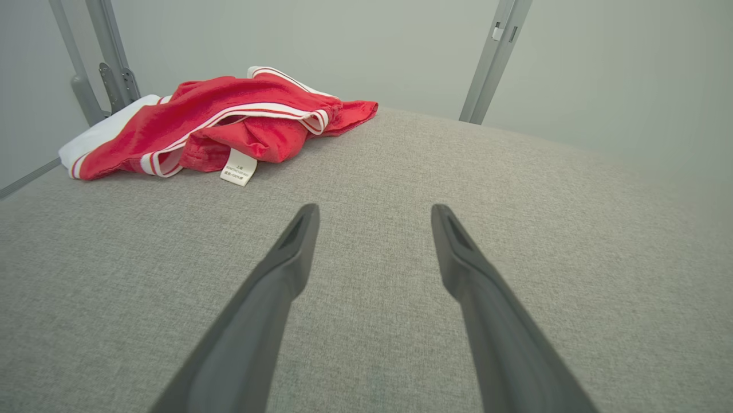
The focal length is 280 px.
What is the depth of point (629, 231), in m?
0.269
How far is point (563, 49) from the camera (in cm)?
65.5
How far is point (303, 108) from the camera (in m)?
0.285
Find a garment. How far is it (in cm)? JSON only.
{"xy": [255, 115], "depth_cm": 25.8}
